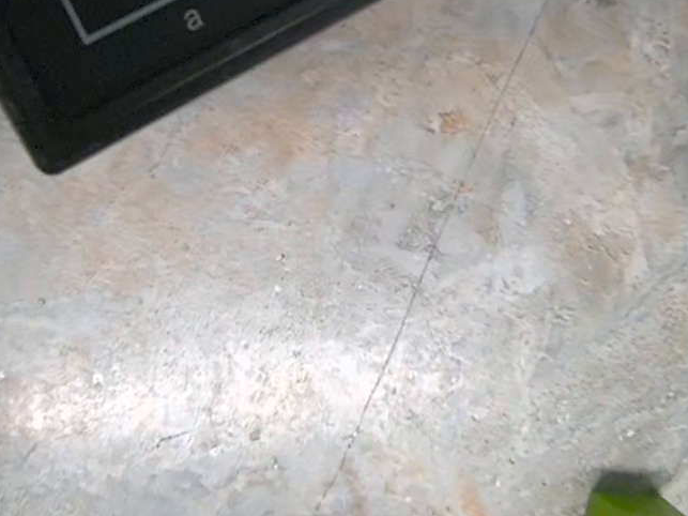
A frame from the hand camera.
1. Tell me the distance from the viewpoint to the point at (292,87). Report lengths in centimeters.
19.0 cm
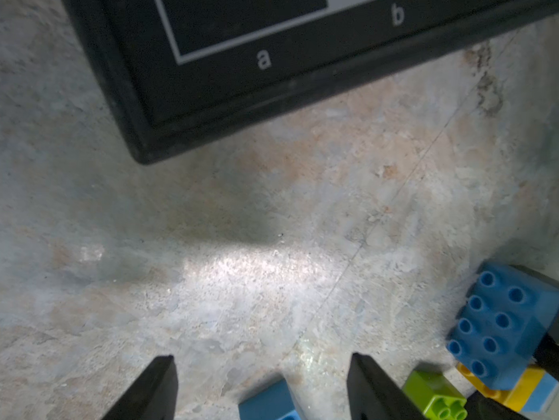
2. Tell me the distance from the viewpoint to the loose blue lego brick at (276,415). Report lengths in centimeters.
14.2 cm
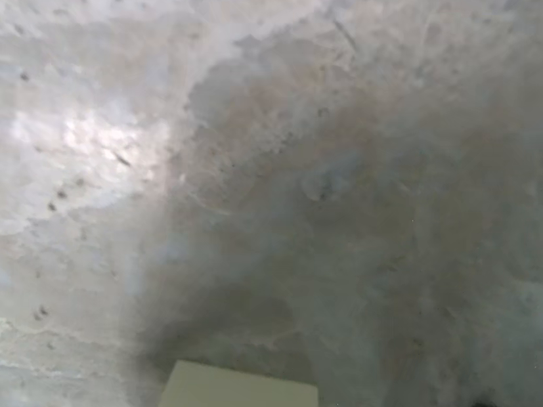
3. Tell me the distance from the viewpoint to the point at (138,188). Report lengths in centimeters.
8.8 cm
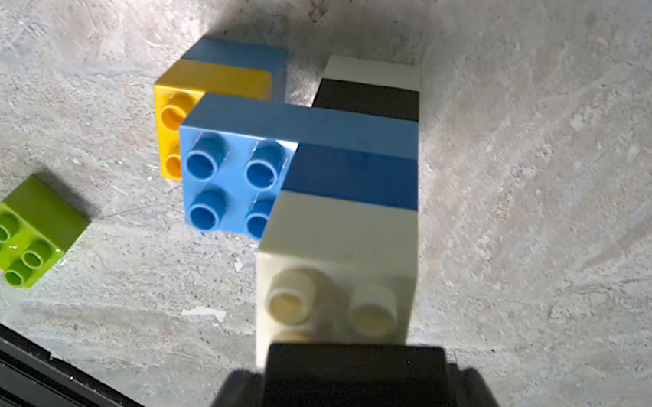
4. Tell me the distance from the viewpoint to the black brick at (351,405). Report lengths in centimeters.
7.9 cm
